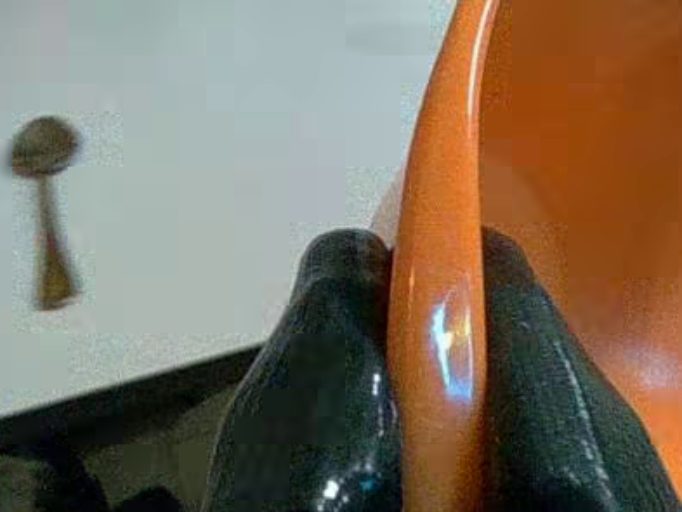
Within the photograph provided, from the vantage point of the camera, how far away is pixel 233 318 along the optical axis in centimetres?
31.1

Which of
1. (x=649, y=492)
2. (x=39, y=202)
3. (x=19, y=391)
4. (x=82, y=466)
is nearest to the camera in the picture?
(x=649, y=492)

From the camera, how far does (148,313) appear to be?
315 mm

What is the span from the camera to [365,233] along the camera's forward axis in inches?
3.15

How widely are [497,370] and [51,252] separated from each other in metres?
0.329

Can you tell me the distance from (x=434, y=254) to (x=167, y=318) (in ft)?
0.855

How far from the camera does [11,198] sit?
1.288 ft

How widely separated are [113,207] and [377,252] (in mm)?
332

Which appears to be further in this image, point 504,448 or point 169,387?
point 169,387

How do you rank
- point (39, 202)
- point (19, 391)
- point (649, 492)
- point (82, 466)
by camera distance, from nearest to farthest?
point (649, 492) → point (19, 391) → point (39, 202) → point (82, 466)

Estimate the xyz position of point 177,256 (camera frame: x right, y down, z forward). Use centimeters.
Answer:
(-8.0, 0.0, 34.8)

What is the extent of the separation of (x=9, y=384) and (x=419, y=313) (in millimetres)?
262

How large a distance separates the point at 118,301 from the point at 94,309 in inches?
0.43

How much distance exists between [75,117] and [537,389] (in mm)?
466

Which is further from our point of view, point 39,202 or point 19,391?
point 39,202

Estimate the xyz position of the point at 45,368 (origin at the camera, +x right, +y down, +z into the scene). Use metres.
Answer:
(-0.119, 0.045, 0.289)

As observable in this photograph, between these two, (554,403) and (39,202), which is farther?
(39,202)

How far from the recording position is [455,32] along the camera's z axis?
76 mm

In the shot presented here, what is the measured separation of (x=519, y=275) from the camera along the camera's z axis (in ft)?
0.240

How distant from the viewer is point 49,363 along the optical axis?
292 mm

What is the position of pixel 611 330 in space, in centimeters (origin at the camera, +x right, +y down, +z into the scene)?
(7.5, 2.1, 19.6)

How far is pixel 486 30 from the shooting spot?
77mm

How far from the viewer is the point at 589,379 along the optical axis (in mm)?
63
